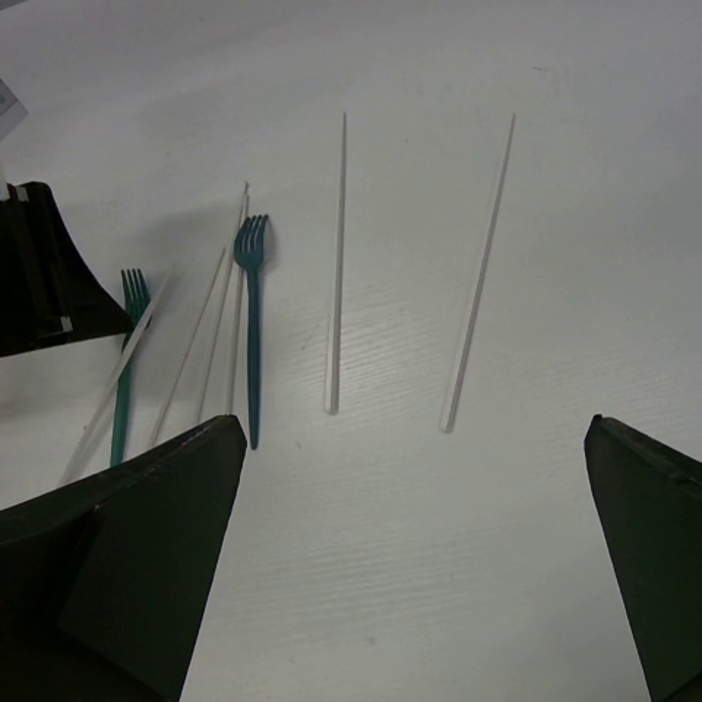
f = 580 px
<question>If the teal utensil at (133,284) and the fork at (247,247) swapped places, which way would the teal utensil at (133,284) have to move across the image, left or right?</question>
<answer>right</answer>
<question>Which way would you flick the fork at (247,247), left or right from the camera's view, to widen its gap to the teal utensil at (133,284)?</question>
<answer>right</answer>
